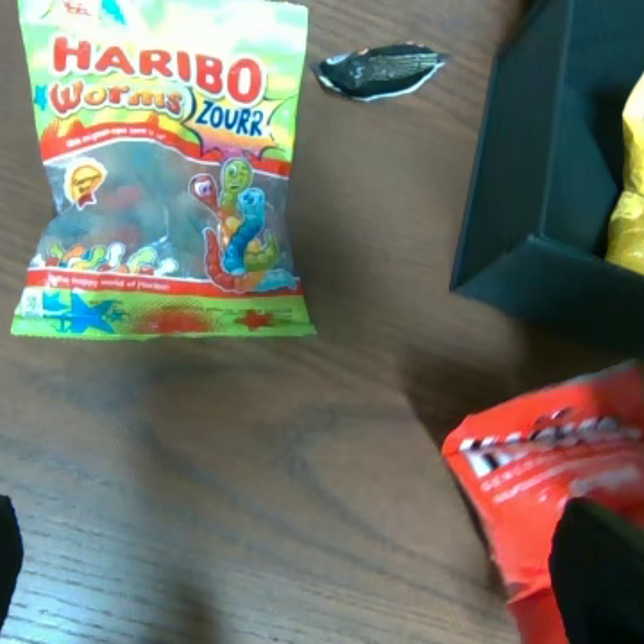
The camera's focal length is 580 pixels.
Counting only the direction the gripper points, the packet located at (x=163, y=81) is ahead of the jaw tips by twenty-four centimetres.
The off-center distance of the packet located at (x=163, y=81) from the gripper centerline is six centimetres left.
